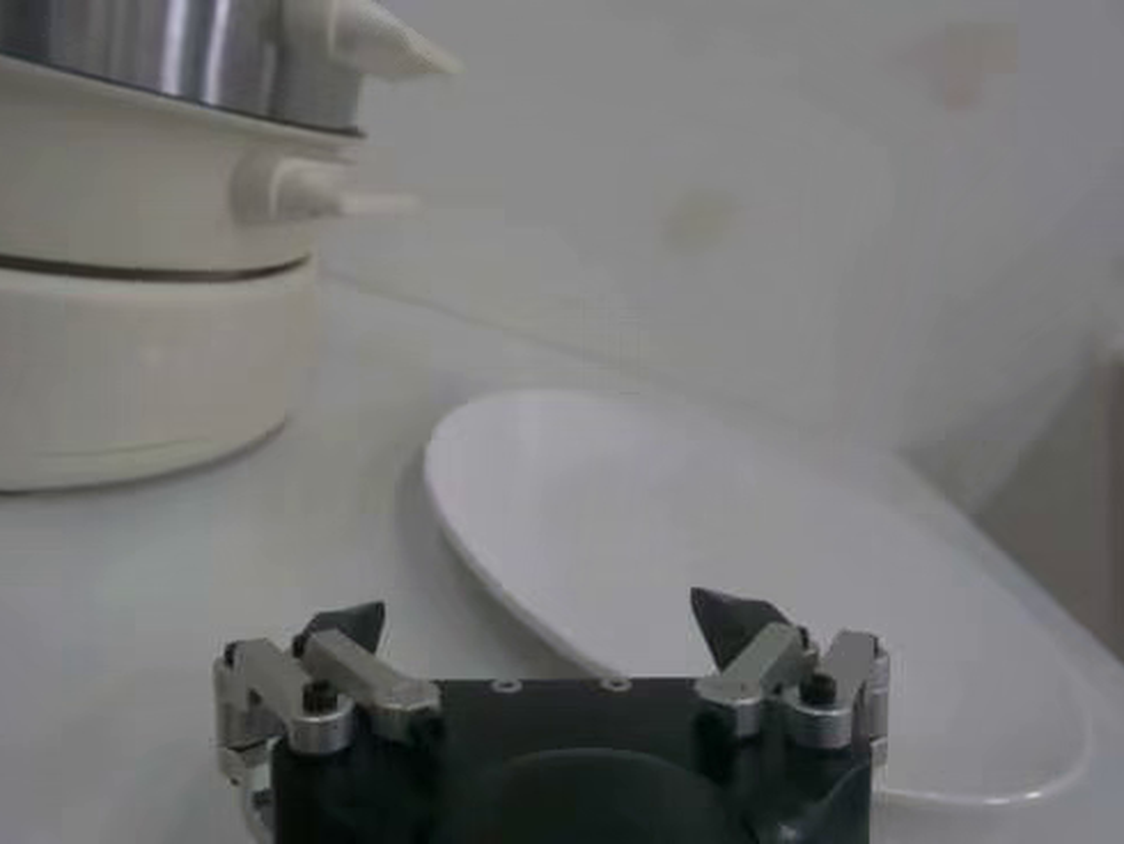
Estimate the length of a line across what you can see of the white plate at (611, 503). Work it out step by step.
Real span: about 29.6 cm
Opposite edges: (431, 439), (1087, 720)
Span in the image = sqrt((1087 - 431)^2 + (720 - 439)^2) = 714 px
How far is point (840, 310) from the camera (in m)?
0.68
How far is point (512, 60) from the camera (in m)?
0.62
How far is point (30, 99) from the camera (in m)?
0.21
